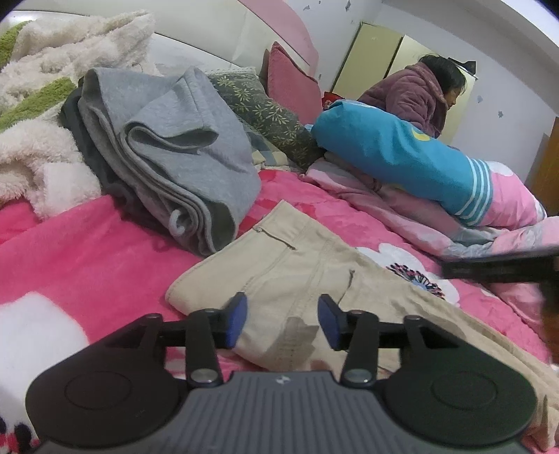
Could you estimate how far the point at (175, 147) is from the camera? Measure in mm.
217 mm
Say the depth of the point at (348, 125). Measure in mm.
510 mm
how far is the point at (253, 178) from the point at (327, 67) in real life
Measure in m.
1.658 m
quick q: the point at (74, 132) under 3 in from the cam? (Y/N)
N
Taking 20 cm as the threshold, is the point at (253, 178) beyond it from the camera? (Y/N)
Y
